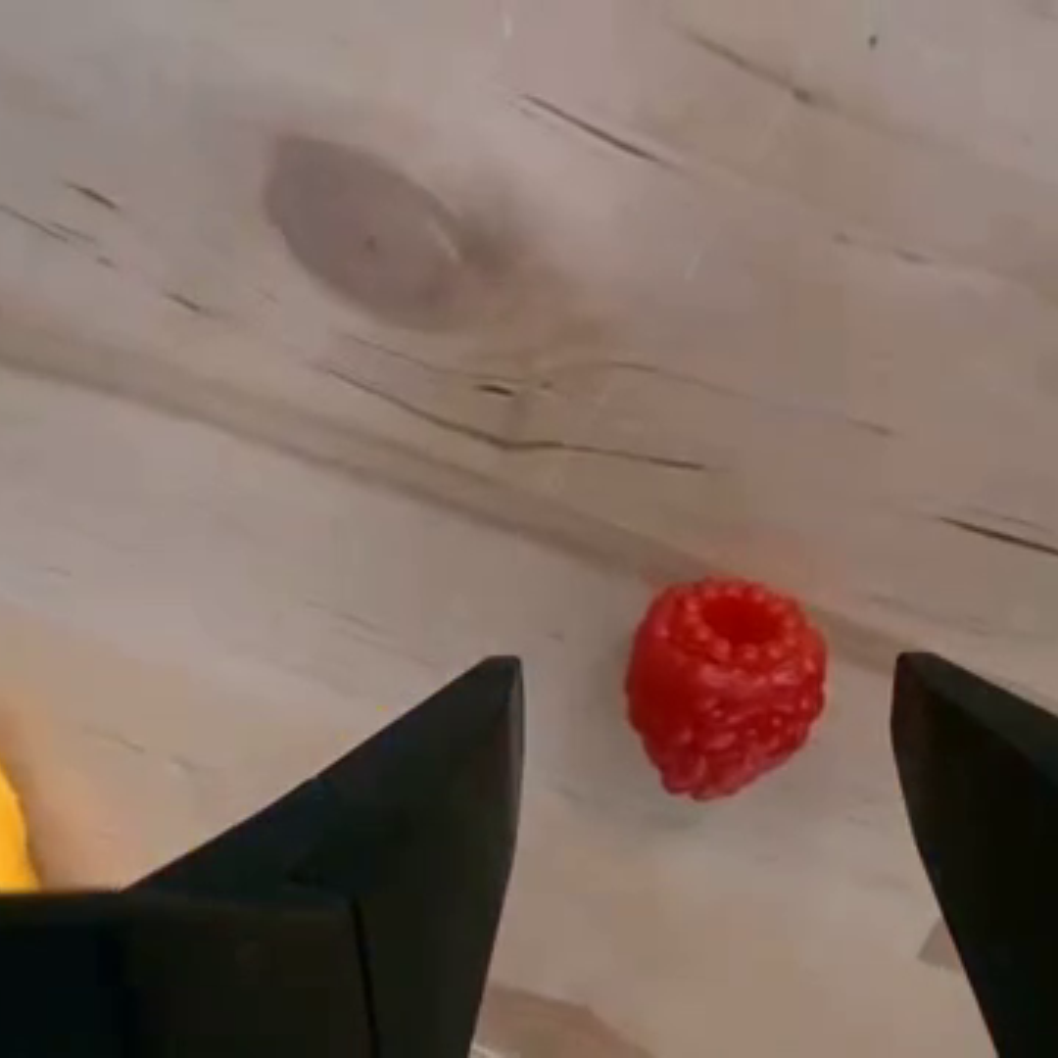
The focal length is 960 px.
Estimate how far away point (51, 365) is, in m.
0.120
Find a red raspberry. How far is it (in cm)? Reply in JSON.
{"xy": [721, 686], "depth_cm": 10.7}
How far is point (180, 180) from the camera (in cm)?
11.1
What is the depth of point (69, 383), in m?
0.120
